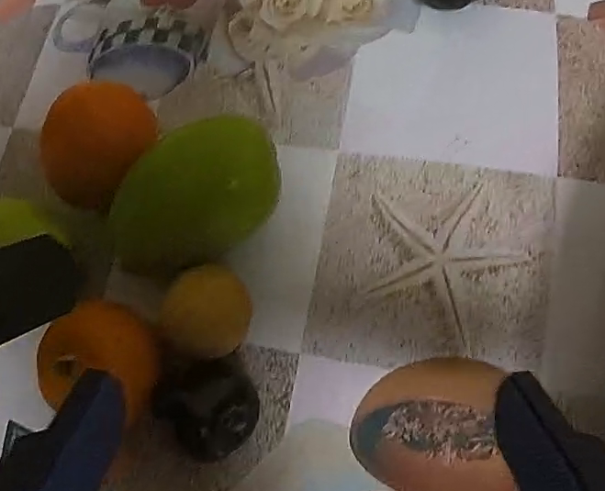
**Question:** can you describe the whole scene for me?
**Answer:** a bunch of fruit in orange, green, yellow and a dark color sits on the left side of a table. the cloth under it has a checked pattern of pale and sandy squares with printed starfish, roses and a cup. dark gripper parts poke in at the left and bottom edges.

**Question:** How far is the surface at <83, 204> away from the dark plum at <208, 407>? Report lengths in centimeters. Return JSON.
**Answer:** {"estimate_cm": 7.4}

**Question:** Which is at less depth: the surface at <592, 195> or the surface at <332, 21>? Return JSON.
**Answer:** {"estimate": "surface at <592, 195>"}

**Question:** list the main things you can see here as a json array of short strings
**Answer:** ["two orange fruits", "large green fruit", "small yellow fruit", "dark round fruit", "part of a yellow-green fruit", "printed tablecloth", "dark gripper fingers"]

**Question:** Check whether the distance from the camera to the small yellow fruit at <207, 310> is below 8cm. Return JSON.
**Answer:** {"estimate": false}

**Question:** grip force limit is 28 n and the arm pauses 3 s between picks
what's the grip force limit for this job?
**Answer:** 28 n

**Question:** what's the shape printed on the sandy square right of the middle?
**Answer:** a starfish

